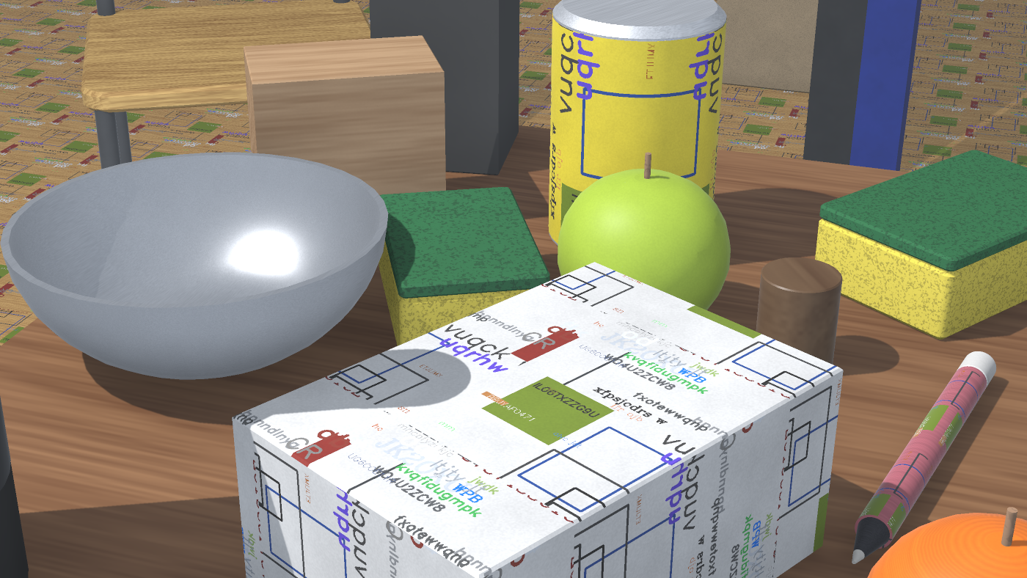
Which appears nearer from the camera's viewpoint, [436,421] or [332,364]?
[436,421]

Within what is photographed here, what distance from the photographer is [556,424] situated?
0.428 m

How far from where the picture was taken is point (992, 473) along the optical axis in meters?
0.526

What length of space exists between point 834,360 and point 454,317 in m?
0.150

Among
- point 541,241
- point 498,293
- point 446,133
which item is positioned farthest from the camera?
point 446,133

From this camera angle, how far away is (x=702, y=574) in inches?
17.29

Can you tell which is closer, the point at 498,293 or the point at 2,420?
the point at 2,420

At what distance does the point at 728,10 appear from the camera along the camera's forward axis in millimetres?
3504

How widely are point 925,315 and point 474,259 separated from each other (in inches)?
7.20

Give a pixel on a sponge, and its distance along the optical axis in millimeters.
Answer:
(933, 243), 608 millimeters

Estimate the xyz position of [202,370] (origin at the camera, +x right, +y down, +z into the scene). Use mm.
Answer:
(-113, 30, 553)

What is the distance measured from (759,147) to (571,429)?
2857 millimetres

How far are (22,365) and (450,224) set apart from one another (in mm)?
177

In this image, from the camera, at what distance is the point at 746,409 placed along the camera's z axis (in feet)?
1.428

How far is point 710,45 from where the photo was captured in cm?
63.2

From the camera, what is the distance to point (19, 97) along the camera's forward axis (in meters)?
3.472

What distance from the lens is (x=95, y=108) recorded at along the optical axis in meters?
2.128

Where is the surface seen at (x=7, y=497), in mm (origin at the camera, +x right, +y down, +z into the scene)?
(-148, 61, 448)
